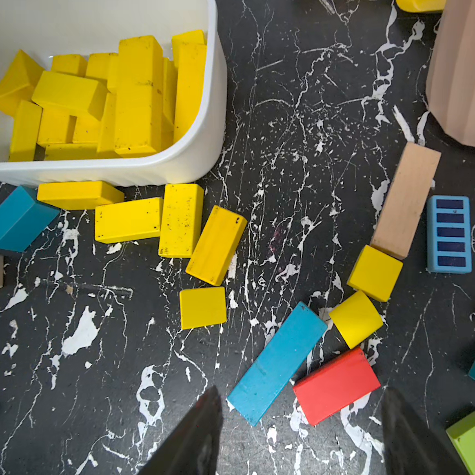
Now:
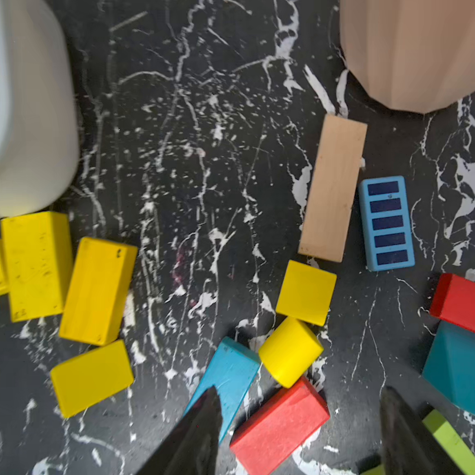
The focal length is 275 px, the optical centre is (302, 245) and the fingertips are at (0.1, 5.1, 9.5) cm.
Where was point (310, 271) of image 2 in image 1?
[381, 254]
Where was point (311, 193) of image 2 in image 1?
[387, 200]
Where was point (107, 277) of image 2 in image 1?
[226, 236]
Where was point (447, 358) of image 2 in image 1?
out of view
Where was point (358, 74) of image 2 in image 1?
[438, 115]
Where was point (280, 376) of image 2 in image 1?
[347, 335]
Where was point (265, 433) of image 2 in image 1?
[321, 387]
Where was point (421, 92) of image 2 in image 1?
out of view
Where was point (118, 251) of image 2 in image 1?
[237, 219]
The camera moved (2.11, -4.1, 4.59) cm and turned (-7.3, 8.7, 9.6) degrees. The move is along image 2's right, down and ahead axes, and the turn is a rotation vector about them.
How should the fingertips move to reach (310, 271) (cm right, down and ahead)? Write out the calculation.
Same point in image 1: (381, 254)
Lens distortion: small
Without the rotation = (381, 254) rotated by (7.3, -8.7, -9.6) degrees = (335, 210)
Shift in y = 210 − 271 = -61 px
Pixels from centre = 210 − 245 = -35 px
Depth = (focal length × move down − pixels from centre × move ahead) ÷ shift = (275 × (-4.1) − (-35) × 4.59) ÷ (-61) = (-1127.5 − (-160.65)) ÷ (-61) = -966.85 ÷ (-61) = 15.8 cm
Right of the camera = (x − centre x) × depth ÷ focal length = (310 − 302) × 15.8 ÷ 275 = 0.5 cm
Down from the camera = (y − centre y) × depth ÷ focal length = (271 − 245) × 15.8 ÷ 275 = 1.5 cm
Offset = (right, down, depth) − fingertips = (0.5, 1.5, 15.8) − (0.1, 5.1, 9.5) = (0.4, -3.6, 6.3) cm
Would closing now pinch that exact spot? no
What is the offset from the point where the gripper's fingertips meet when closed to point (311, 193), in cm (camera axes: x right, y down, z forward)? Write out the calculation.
Same point in image 1: (387, 200)
Lens distortion: small
Without the rotation = (387, 200) rotated by (7.3, -8.7, -9.6) degrees = (334, 155)
Shift in y = 155 − 193 = -38 px
Pixels from centre = 155 − 245 = -90 px
Depth = (focal length × move down − pixels from centre × move ahead) ÷ shift = (275 × (-4.1) − (-90) × 4.59) ÷ (-38) = (-1127.5 − (-413.1)) ÷ (-38) = -714.4 ÷ (-38) = 18.8 cm
Right of the camera ≈ 0.6 cm
Down from the camera ≈ -3.3 cm
Offset = (right, down, depth) − fingertips = (0.6, -3.3, 18.8) − (0.1, 5.1, 9.5) = (0.5, -8.4, 9.3) cm
Would closing now pinch that exact spot? no
